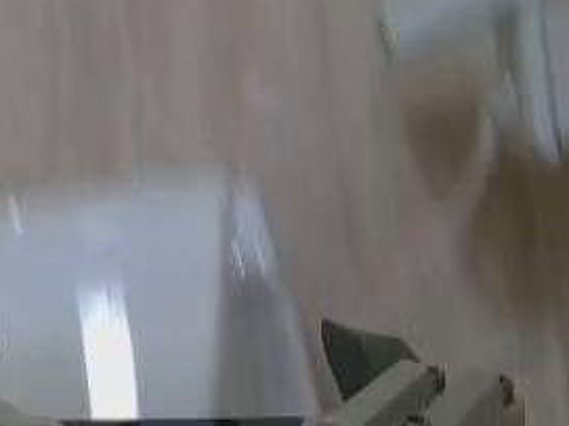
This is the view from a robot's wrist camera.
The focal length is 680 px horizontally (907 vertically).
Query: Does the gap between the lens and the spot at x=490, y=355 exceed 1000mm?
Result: no
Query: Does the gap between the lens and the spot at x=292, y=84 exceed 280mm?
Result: yes
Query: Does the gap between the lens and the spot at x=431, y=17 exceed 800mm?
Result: no
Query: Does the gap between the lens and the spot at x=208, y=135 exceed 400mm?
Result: yes
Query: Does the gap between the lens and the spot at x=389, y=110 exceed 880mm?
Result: no
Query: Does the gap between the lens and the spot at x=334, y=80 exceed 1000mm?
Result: no
